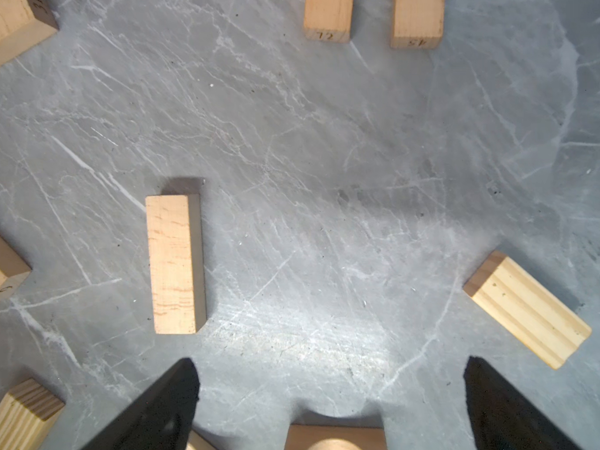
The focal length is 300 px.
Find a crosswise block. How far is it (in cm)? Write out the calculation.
Pixel: (503, 288)
Edges: (509, 330), (545, 288)
Apparent size = √((545 - 509)² + (330 - 288)²) = 55 px
True size ≈ 2.8 cm
Depth = focal length · true size / apparent size = 300 · 2.8 / 55 = 15.3 cm
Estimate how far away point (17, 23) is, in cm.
16.2
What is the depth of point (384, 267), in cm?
17.6
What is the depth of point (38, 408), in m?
0.183
